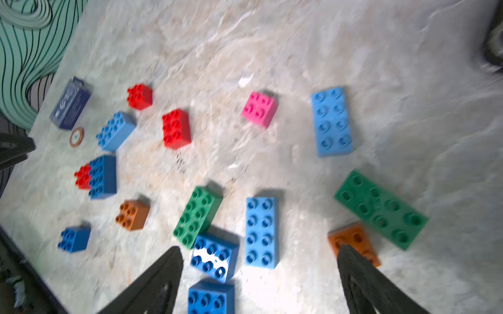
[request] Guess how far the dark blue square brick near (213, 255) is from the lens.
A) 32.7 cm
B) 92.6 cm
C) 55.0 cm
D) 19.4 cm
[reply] D)
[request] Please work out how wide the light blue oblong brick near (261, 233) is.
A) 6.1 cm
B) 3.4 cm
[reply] B)
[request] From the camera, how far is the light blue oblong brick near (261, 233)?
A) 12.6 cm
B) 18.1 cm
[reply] B)
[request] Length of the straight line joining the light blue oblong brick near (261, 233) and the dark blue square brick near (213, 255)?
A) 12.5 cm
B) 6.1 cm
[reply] B)
